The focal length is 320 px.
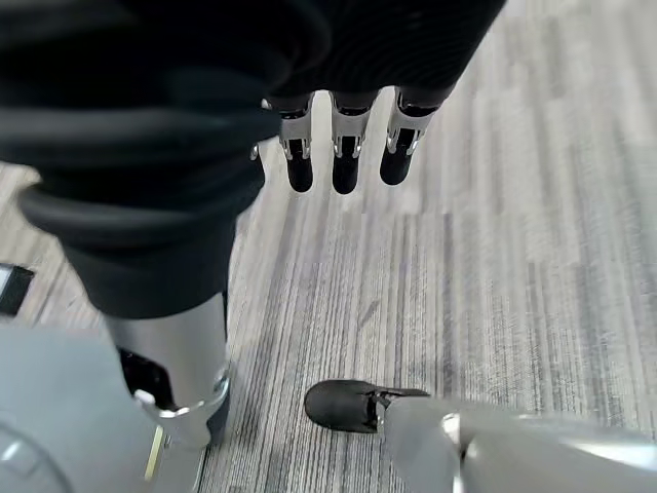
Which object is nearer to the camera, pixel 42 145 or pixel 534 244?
pixel 42 145

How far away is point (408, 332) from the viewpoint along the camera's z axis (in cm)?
52.4

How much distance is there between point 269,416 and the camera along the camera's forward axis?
507 millimetres

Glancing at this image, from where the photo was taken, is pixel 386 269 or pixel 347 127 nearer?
pixel 347 127

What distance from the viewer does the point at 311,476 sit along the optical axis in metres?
0.470

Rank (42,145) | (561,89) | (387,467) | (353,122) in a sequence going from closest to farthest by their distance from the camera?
(42,145) < (353,122) < (387,467) < (561,89)

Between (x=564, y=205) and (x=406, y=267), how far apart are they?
290 millimetres

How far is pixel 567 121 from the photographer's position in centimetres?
60.5

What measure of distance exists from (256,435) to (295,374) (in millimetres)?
107

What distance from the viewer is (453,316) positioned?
0.523 meters

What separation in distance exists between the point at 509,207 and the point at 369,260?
0.866 feet

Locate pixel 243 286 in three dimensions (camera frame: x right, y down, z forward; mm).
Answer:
(-124, 46, 595)

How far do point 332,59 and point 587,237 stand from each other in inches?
25.21

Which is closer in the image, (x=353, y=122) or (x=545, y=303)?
(x=353, y=122)

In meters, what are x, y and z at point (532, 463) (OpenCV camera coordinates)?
(0.073, 0.067, 0.105)

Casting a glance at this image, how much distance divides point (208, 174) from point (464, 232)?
1.947 feet

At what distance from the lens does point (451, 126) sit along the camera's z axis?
0.647 m

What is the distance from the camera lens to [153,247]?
0.158 ft

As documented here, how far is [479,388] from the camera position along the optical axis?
483 mm

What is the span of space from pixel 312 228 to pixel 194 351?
557 millimetres

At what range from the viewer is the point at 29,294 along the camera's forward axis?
64.7 centimetres

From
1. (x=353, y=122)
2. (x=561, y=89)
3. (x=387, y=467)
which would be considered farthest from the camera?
(x=561, y=89)

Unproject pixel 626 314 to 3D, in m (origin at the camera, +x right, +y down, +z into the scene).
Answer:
(0.479, 0.082, 0.483)
